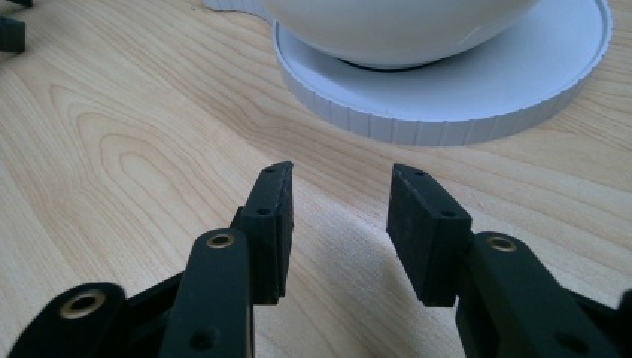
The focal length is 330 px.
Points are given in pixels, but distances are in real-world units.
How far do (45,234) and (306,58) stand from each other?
0.484 feet

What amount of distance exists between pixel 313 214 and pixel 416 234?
0.188 ft

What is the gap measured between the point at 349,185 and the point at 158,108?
12.0 cm

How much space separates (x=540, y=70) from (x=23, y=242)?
241 mm

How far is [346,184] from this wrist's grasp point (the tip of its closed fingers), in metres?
0.03

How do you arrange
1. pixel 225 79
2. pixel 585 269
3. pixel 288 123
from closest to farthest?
pixel 585 269 < pixel 288 123 < pixel 225 79

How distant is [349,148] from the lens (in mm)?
148

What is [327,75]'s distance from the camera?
15.8 centimetres

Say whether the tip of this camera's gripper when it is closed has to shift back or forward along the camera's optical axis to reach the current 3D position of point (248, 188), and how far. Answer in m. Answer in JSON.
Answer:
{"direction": "forward", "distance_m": 0.031}

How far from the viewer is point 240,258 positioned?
6.4 centimetres

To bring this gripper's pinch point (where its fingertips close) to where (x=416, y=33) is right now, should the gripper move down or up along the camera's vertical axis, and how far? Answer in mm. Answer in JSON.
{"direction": "up", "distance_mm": 56}

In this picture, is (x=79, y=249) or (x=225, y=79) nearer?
(x=79, y=249)

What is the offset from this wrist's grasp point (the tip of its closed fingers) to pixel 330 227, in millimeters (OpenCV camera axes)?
(-3, 13, 16)

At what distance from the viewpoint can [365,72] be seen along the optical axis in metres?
0.15

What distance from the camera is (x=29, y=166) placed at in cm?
17.1

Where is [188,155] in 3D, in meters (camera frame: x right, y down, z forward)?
(-0.062, -0.011, 0.159)

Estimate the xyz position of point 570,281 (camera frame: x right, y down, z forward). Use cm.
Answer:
(8.4, 3.4, 10.6)

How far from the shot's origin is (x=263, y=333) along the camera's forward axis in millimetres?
110

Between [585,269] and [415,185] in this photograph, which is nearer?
[415,185]

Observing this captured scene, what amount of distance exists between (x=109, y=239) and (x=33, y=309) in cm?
3.5

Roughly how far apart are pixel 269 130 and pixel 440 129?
0.08 meters

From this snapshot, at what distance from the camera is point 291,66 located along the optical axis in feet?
0.54

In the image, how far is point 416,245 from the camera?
0.266ft

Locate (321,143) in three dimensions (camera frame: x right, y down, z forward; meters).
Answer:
(0.003, -0.016, 0.151)

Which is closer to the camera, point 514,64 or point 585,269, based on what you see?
point 585,269

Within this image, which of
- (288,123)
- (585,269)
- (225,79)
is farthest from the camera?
(225,79)

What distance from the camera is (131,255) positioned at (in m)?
0.13
